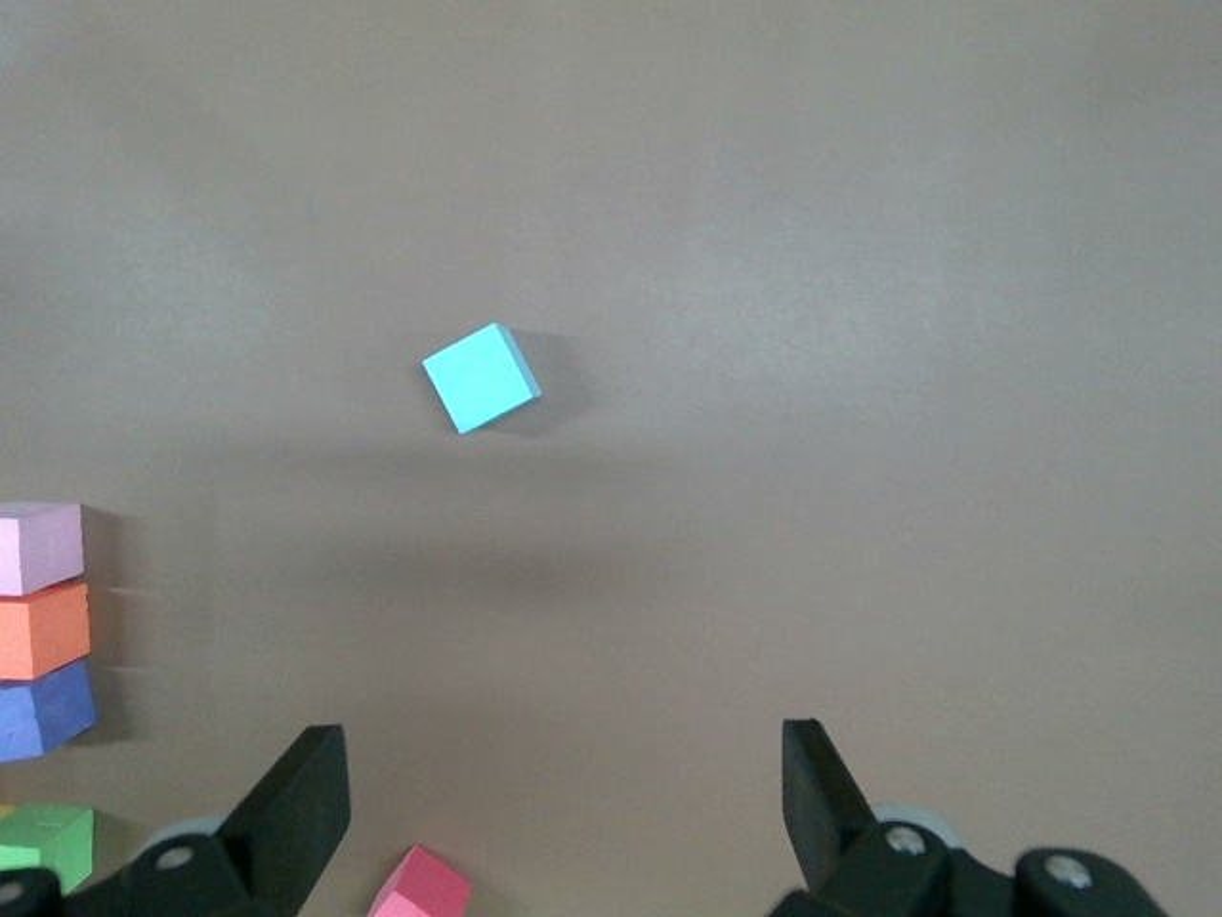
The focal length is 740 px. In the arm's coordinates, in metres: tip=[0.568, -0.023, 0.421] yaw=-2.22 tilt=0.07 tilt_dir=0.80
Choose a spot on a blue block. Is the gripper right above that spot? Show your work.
Blue block: at (482, 377)
Spot straight below the gripper: (634, 479)
Error right in the picture ≈ -0.104 m
Error up in the picture ≈ 0.081 m
Picture right, in the arm's axes = (cos(yaw), sin(yaw)) = (cos(-2.22), sin(-2.22)) = (-0.605, -0.797)
Picture up, in the arm's axes = (-sin(yaw), cos(yaw)) = (0.797, -0.605)
Move = error right · picture right + error up · picture up = -0.104 · (-0.605, -0.797) + 0.081 · (0.797, -0.605) = (0.127, 0.034) m
Goal = tip + move = (0.568, -0.023) + (0.127, 0.034) = (0.695, 0.011) m
Length of the move = √(0.127² + 0.034²) = 0.131 m
Lined up (within 0.02 m)? 0.131 ≥ 0.02, so no
